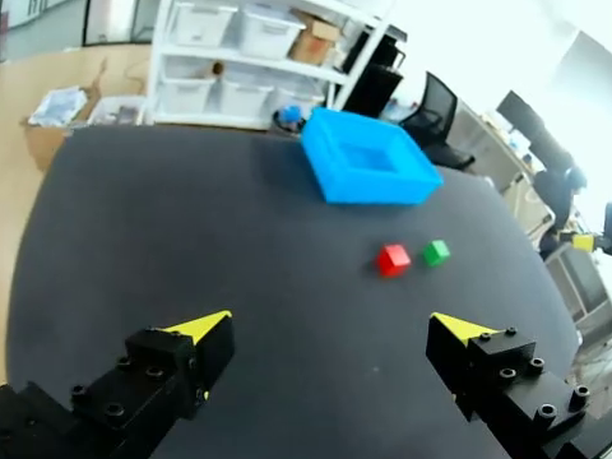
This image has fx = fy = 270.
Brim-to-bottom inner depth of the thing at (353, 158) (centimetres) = 6.4 cm
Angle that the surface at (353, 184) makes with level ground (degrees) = 88°
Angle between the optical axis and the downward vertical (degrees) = 43°
